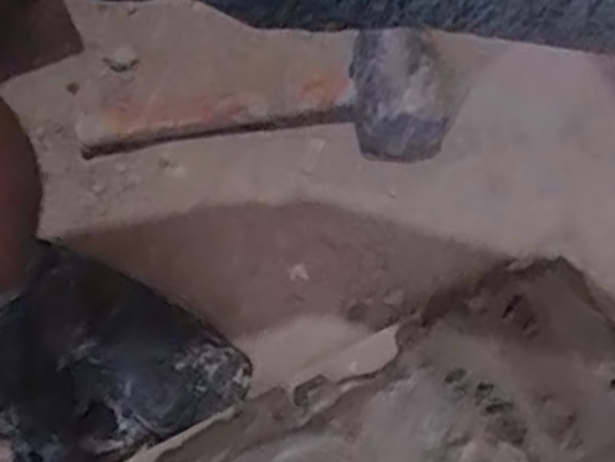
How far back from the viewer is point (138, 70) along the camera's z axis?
768 millimetres

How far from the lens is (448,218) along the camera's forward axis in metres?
0.690

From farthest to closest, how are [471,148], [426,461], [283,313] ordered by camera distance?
[471,148] > [283,313] > [426,461]

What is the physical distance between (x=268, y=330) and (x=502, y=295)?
0.170m

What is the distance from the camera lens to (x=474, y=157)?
724 millimetres

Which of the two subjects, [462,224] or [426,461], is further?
[462,224]

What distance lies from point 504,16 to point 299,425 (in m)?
0.354

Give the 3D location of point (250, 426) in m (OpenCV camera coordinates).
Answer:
(-0.038, 0.130, 0.589)

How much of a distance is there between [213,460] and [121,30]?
0.425m

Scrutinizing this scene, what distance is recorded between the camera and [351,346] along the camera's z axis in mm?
627

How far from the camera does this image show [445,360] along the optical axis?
0.608 metres

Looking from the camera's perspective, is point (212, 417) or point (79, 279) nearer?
point (212, 417)

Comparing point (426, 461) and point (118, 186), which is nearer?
point (426, 461)

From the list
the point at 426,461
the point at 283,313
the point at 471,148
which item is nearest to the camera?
the point at 426,461

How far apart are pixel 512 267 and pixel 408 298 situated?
8.0cm

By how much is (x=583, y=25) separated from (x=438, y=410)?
0.342m

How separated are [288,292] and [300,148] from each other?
0.126 meters

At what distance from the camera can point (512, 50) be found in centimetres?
74.2

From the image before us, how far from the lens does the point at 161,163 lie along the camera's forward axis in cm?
72.0

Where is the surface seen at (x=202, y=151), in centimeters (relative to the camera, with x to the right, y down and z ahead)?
(-8.6, -6.5, 71.1)

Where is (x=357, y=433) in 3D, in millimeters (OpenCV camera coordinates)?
(34, 136, 592)

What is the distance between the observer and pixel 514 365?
60.9 cm

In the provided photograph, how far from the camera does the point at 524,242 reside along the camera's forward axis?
667 millimetres
